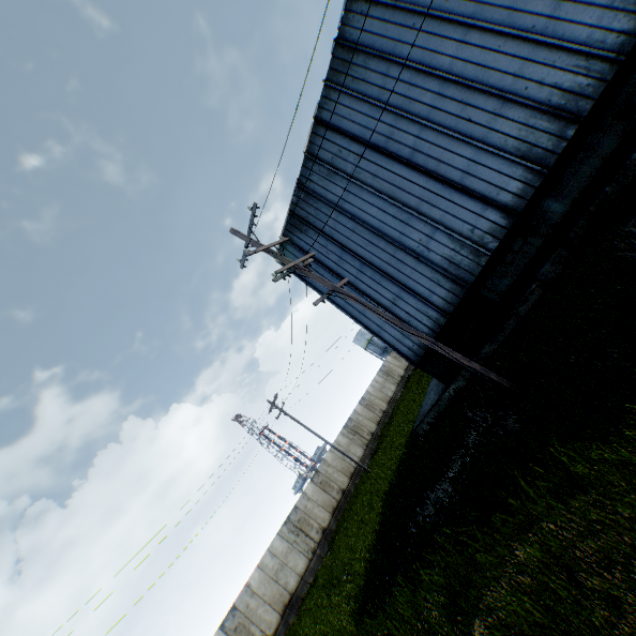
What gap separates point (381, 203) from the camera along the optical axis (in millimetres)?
14637

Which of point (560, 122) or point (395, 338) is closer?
point (560, 122)

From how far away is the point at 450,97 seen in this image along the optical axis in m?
12.0

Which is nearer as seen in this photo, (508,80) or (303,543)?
(508,80)

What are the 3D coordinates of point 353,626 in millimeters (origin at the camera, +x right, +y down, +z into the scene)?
(1035, 8908, 9757)

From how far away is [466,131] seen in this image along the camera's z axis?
1199 cm

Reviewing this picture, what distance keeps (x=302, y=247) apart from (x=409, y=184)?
6.42m

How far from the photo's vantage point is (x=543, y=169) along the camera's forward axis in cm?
1085

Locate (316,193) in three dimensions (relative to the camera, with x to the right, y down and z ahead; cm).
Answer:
(-8, -601, 1660)

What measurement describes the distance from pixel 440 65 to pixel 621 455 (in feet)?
42.1

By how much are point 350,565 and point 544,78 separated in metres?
18.3

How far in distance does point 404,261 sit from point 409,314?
2.30 meters

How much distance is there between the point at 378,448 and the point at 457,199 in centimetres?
2460

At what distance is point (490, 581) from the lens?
224 inches

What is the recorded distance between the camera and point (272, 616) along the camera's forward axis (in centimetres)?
2036

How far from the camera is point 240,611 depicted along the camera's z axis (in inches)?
789

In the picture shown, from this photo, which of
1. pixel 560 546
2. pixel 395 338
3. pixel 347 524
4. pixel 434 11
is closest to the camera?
pixel 560 546

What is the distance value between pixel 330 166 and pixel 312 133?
5.98 ft

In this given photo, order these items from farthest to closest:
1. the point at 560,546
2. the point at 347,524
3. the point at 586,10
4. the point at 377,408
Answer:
the point at 377,408 > the point at 347,524 > the point at 586,10 > the point at 560,546

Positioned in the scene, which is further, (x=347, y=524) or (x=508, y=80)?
(x=347, y=524)

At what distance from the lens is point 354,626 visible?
983 centimetres

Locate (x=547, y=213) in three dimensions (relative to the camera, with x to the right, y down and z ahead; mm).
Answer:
(7400, -3372, 11275)

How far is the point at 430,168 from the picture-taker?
13.0 m
